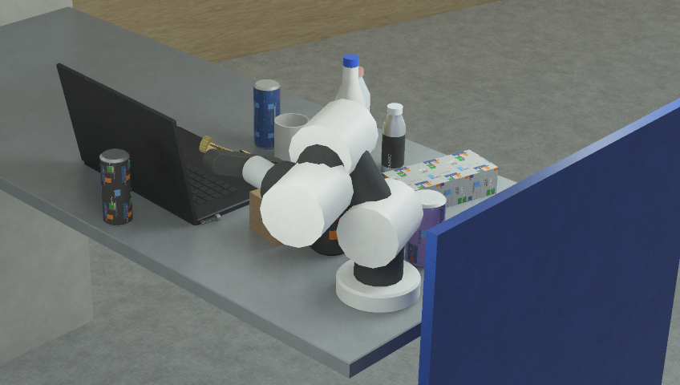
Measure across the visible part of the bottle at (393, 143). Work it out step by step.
Real size ≈ 13.4 cm
Endpoints: (392, 170), (395, 102)
Size in the image = sqrt((395 - 392)^2 + (170 - 102)^2) = 68 px
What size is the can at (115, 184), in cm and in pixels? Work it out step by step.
Real size ≈ 14.2 cm
Endpoints: (114, 149), (118, 226)
Size in the image = sqrt((118 - 114)^2 + (226 - 149)^2) = 77 px
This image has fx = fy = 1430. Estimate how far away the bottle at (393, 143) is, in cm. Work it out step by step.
Depth = focal length * real size / size in the image = 1430 * 13.4 / 68 = 281.8 cm
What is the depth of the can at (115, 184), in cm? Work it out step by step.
Depth = focal length * real size / size in the image = 1430 * 14.2 / 77 = 263.7 cm
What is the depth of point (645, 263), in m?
2.48
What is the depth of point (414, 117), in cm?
536.1
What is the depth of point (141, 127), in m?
2.55
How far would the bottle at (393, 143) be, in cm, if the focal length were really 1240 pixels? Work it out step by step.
Depth = focal length * real size / size in the image = 1240 * 13.4 / 68 = 244.4 cm
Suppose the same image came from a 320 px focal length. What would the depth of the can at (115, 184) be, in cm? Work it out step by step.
Depth = focal length * real size / size in the image = 320 * 14.2 / 77 = 59.0 cm
